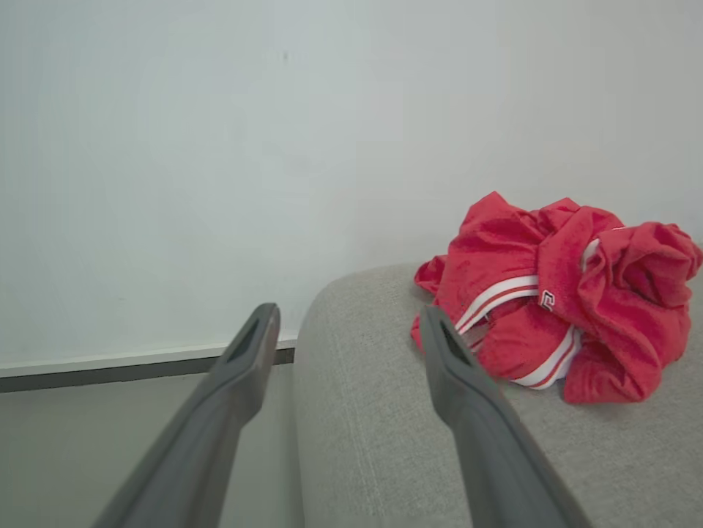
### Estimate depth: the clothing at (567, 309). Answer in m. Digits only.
0.242

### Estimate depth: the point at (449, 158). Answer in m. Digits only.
0.680

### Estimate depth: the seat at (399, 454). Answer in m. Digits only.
0.235

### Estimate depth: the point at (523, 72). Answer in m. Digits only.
0.637

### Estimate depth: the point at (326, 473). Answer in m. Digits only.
0.266

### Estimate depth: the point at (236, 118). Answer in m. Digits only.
0.586

